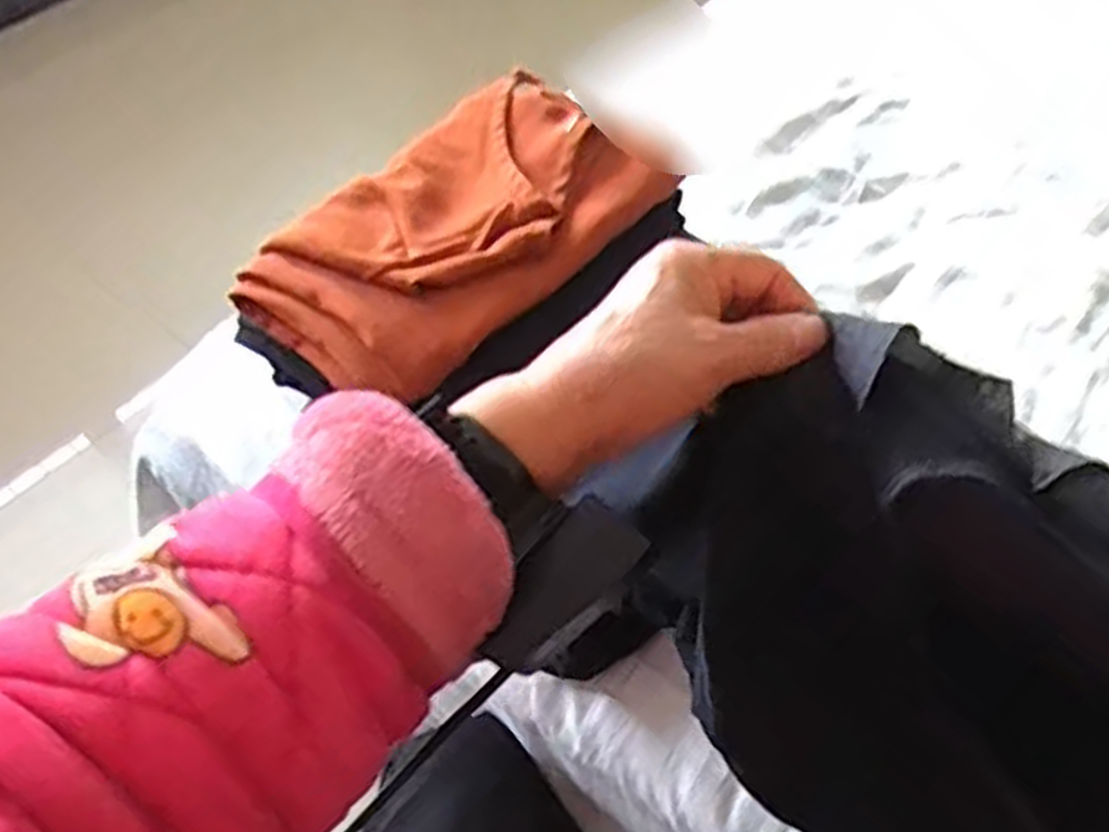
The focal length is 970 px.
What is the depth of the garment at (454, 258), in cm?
59.7
